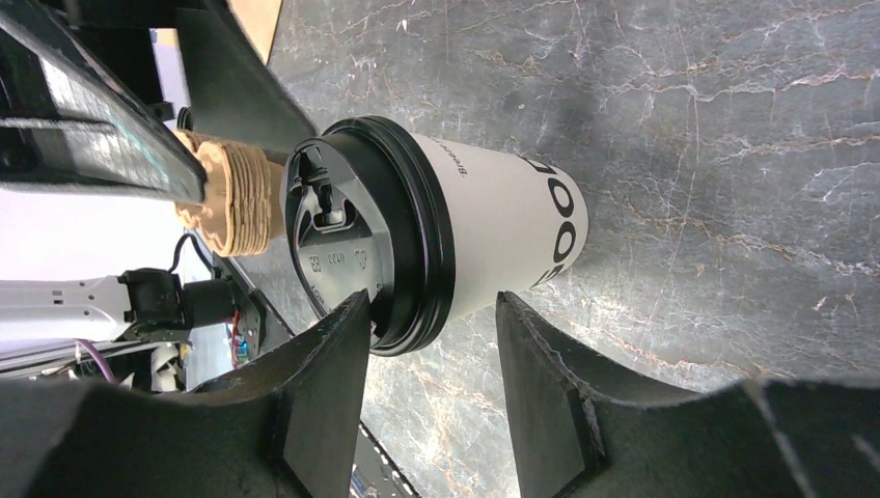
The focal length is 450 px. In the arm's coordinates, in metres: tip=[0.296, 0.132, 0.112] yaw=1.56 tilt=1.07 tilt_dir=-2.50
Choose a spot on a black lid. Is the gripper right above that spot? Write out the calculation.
Black lid: pixel (361, 239)
Going straight down, the gripper lands at: (539, 278)
Offset right in the image ≈ -0.009 m
Offset up in the image ≈ 0.021 m
Image right, in the arm's axes = (cos(yaw), sin(yaw)) = (cos(1.56), sin(1.56)) = (0.011, 1.000)
Image up, in the arm's axes = (-sin(yaw), cos(yaw)) = (-1.000, 0.011)
Move = offset right * image right + offset up * image up = -0.009 * (0.011, 1.000) + 0.021 * (-1.000, 0.011) = (-0.021, -0.009) m
Goal = tip + move = (0.296, 0.132) + (-0.021, -0.009) = (0.275, 0.123) m
Length of the move = sqrt((-0.021)^2 + (-0.009)^2) = 0.023 m
Lined up (within 0.02 m)? 0.023 >= 0.02, so no
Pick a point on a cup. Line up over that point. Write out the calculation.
Cup: pixel (438, 222)
Going straight down, the gripper lands at: (539, 278)
Offset right in the image ≈ 0.012 m (as if seen from straight overhead; perspective puts the point's pixel left of the landing spot)
Offset up in the image ≈ 0.026 m
Image right, in the arm's axes = (cos(yaw), sin(yaw)) = (cos(1.56), sin(1.56)) = (0.011, 1.000)
Image up, in the arm's axes = (-sin(yaw), cos(yaw)) = (-1.000, 0.011)
Move = offset right * image right + offset up * image up = 0.012 * (0.011, 1.000) + 0.026 * (-1.000, 0.011) = (-0.026, 0.012) m
Goal = tip + move = (0.296, 0.132) + (-0.026, 0.012) = (0.270, 0.144) m
Length of the move = sqrt((-0.026)^2 + 0.012^2) = 0.029 m
Lined up before the move (within 0.02 m)? 0.029 >= 0.02, so no
